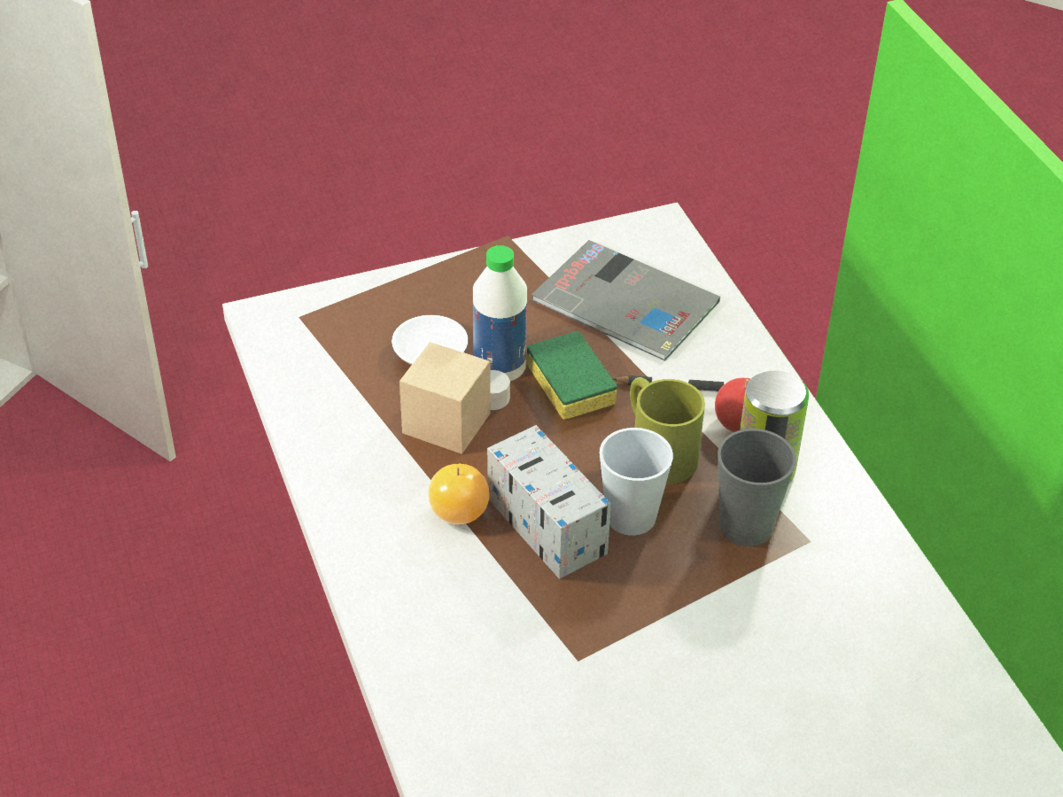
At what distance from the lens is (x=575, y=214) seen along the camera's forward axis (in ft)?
11.564

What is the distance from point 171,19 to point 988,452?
254.4 centimetres

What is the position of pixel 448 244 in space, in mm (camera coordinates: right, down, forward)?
(-167, -309, 3449)

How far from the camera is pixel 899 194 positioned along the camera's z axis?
221.4cm

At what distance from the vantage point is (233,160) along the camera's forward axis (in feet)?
11.947

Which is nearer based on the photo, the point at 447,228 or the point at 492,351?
the point at 492,351

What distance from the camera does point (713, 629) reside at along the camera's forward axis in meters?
1.715

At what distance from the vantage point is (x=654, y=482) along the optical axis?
5.695 ft

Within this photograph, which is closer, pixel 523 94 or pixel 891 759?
pixel 891 759

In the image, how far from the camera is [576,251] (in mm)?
2123

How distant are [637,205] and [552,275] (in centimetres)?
149.6

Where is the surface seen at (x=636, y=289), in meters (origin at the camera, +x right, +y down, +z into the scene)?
(0.127, -0.132, 2.074)

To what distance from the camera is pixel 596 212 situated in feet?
11.588

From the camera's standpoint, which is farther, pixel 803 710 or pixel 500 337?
pixel 500 337

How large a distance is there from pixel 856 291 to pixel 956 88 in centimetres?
43.2

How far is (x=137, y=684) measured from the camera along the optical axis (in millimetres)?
2663

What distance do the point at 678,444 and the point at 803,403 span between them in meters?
0.139

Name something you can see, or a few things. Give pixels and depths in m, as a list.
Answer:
- bowl (426, 332): 2.016 m
- box (548, 501): 1.728 m
